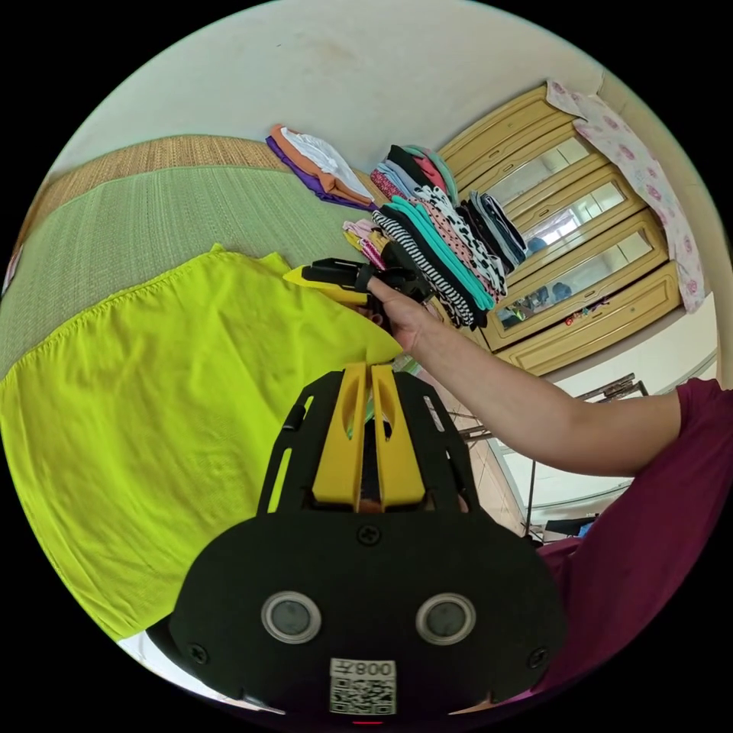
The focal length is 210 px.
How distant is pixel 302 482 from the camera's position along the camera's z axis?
0.064m

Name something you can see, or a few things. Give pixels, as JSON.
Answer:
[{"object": "cabinet", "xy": [581, 252]}, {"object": "woven mat", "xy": [137, 222]}, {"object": "t-shirt", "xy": [153, 412]}]

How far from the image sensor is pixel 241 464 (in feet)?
0.866

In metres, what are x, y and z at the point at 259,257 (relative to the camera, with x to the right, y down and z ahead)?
(-0.274, -0.283, 0.445)

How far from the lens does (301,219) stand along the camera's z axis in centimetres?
59.9

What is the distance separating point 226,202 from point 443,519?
782 mm

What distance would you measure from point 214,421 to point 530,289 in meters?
2.324

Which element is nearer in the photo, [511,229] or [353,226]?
[353,226]

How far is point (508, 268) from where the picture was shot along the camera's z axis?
1.141m

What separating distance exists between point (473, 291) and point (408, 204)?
1.215 feet

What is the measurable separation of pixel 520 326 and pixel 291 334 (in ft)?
6.973

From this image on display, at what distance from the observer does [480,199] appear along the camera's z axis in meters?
1.059

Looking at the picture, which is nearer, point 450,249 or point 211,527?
point 211,527

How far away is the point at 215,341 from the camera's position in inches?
11.85

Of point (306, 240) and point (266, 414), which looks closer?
point (266, 414)

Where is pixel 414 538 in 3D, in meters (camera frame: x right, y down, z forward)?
(0.012, 0.044, 0.046)

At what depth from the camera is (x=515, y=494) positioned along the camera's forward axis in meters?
2.591

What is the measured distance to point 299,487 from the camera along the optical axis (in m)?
0.062
